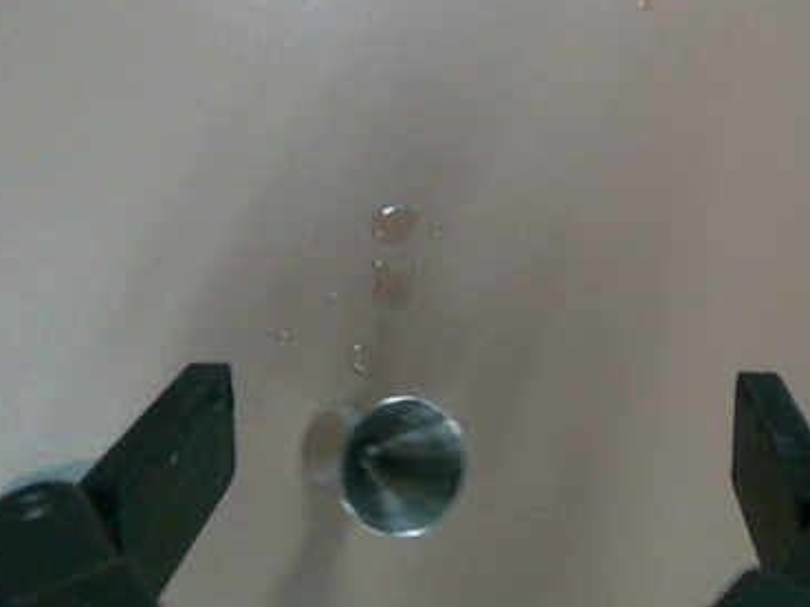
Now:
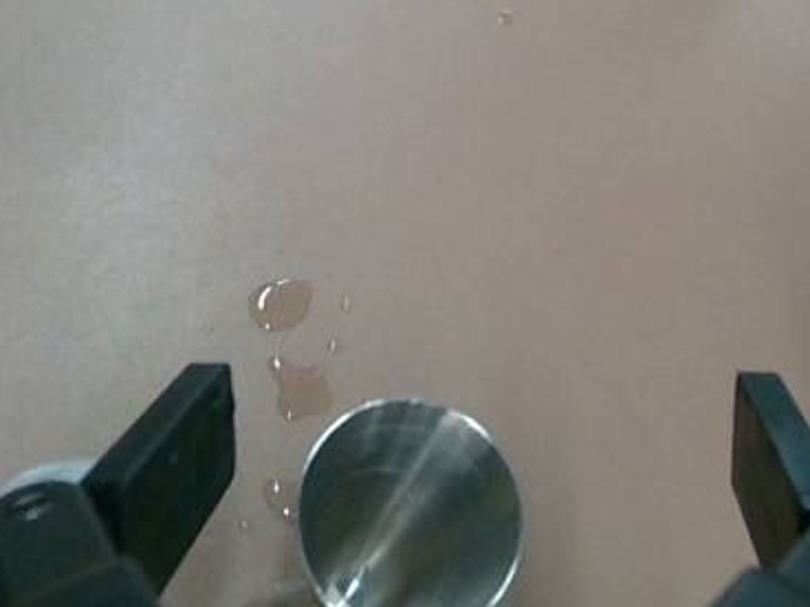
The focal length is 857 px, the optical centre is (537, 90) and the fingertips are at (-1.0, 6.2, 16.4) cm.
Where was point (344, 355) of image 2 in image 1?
[429, 271]
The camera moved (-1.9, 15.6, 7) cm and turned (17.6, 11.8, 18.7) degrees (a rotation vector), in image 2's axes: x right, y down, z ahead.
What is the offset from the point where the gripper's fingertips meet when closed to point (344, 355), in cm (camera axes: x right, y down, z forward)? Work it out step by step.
Same point in image 1: (429, 271)
Lens distortion: small
With the camera's turn undone = (429, 271) rotated by (-17.6, -11.8, -18.7) degrees = (342, 651)
Disparity in y = 651 - 355 = 296 px
Pixels from centre = 651 - 90 = 561 px
Depth = (focal length * move down - pixels from centre * move ahead) / disparity = (857 * 15.6 - 561 * 7) / 296 = (13369.2 - 3927) / 296 = 9442.2 / 296 = 31.9 cm
Right of the camera = (x - centre x) * depth / focal length = (344 - 537) * 31.9 / 857 = -7.2 cm
Down from the camera = (y - centre y) * depth / focal length = (355 - 90) * 31.9 / 857 = 9.9 cm
Offset = (right, down, depth) - fingertips = (-7.2, 9.9, 31.9) - (-1.0, 6.2, 16.4) = (-6.2, 3.7, 15.5) cm
Is that point where the fingertips would close? no
